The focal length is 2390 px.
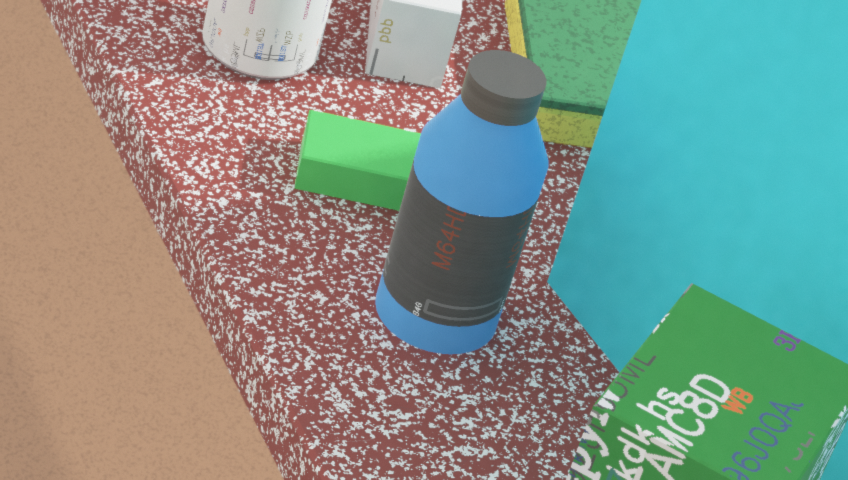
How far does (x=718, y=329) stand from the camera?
775mm

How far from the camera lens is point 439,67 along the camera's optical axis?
1.078 metres

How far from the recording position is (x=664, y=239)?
0.920 meters

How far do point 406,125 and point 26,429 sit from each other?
40.86 inches

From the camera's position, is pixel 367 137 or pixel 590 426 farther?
pixel 367 137

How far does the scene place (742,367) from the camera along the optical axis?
76.3 cm

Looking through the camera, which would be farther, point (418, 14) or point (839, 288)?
point (418, 14)

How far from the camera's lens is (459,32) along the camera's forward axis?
1.125 m

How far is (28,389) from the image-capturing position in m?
2.057

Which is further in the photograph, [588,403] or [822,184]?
[588,403]

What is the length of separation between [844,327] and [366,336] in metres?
0.201

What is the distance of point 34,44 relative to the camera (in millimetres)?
2439

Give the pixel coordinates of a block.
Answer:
(355,160)

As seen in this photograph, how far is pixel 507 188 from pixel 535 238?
0.123 metres

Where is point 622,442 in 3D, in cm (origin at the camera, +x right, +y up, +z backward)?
(6.1, -6.2, -73.5)

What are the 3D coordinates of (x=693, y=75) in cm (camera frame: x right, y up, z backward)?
(10.0, 6.1, -88.7)

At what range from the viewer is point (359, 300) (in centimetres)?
96.0

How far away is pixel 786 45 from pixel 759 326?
0.115 meters
